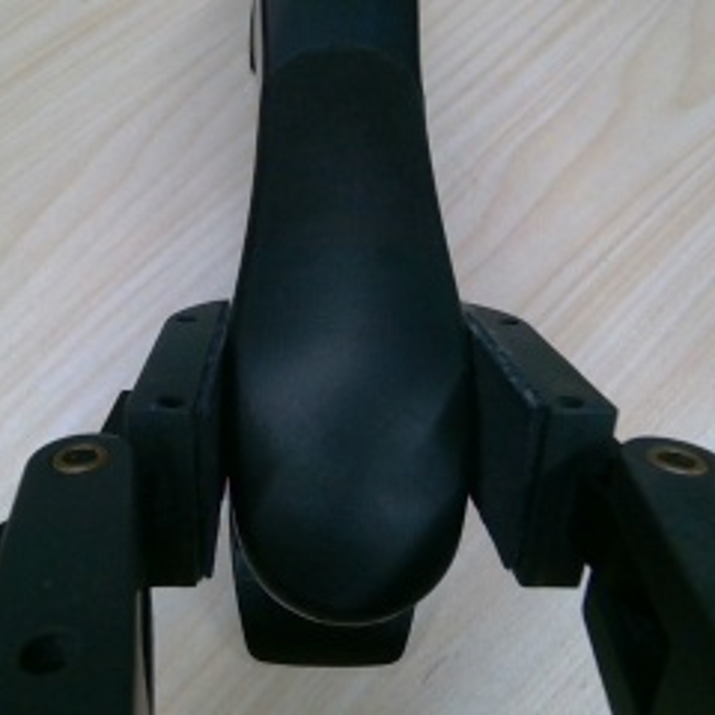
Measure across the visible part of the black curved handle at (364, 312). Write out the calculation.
Physical span ≈ 3.6 cm
Edge pixels: (233, 312), (460, 312)
Apparent span = 460 - 233 = 227 px
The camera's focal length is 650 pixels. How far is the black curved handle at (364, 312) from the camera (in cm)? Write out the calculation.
Distance = focal length · physical span / apparent span = 650 · 3.6 / 227 = 10.3 cm
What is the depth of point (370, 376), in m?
0.09
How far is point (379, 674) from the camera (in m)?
0.16
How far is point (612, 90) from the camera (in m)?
0.23
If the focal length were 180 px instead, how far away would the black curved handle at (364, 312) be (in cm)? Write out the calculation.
Distance = focal length · physical span / apparent span = 180 · 3.6 / 227 = 2.9 cm
